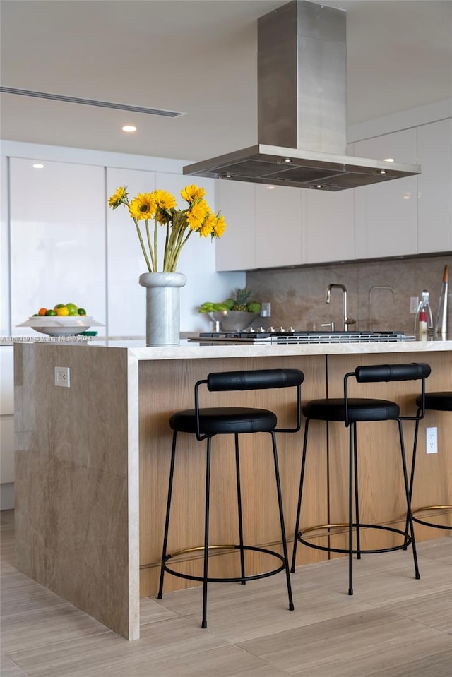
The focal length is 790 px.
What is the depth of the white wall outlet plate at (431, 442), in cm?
386.5
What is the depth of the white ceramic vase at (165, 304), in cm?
295.3
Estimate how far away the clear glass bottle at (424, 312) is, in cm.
390.4
